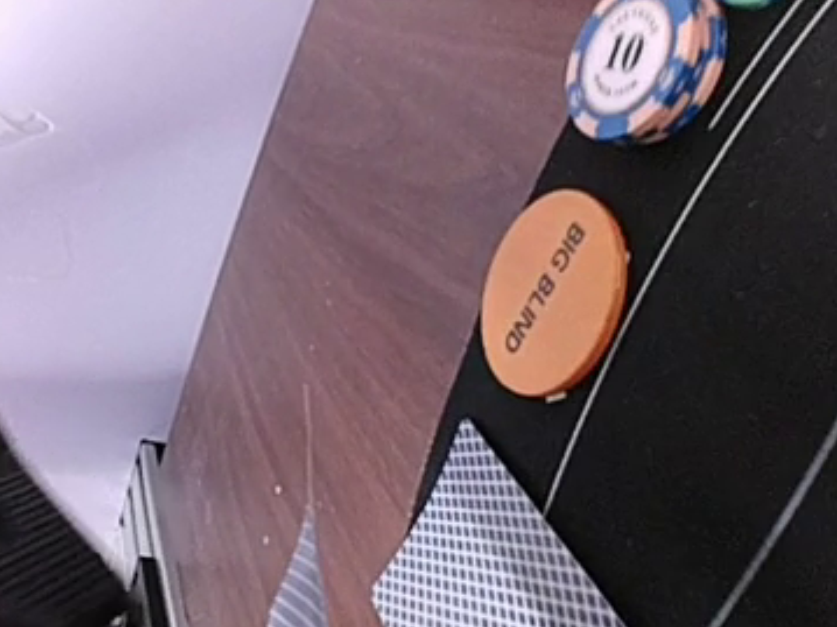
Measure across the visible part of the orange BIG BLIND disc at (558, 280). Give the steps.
True size ≈ 4.9 cm
Opposite edges: (525, 397), (584, 191)
Apparent size = √((584 − 525)² + (397 − 191)²) = 214 px
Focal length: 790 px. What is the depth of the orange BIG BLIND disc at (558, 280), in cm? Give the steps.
Distance from the camera = focal length × true size / apparent size = 790 × 4.9 / 214 = 18.1 cm
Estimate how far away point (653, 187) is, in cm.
15.5
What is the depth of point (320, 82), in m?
0.380
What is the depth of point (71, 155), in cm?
47.9
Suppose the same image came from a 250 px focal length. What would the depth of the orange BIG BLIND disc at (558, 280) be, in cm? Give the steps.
Distance from the camera = focal length × true size / apparent size = 250 × 4.9 / 214 = 5.7 cm
